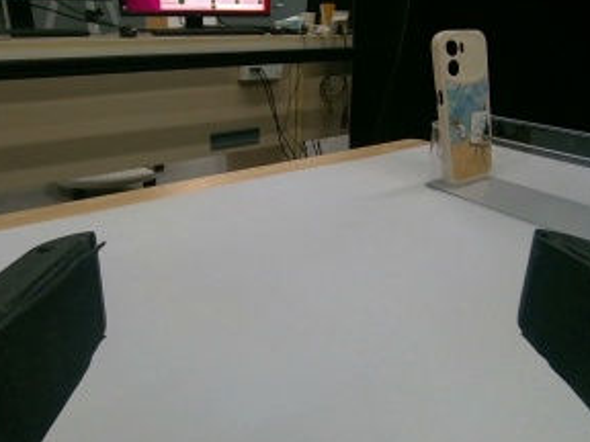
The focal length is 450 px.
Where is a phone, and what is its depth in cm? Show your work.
Location: (459, 48)
Edges: (458, 29), (467, 180)
Apparent size = √((467 − 458)² + (180 − 29)²) = 151 px
True size ≈ 16.6 cm
Distance from the camera = focal length × true size / apparent size = 450 × 16.6 / 151 = 49.5 cm
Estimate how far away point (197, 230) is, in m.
0.407
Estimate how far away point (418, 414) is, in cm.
21.5
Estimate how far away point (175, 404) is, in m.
0.222
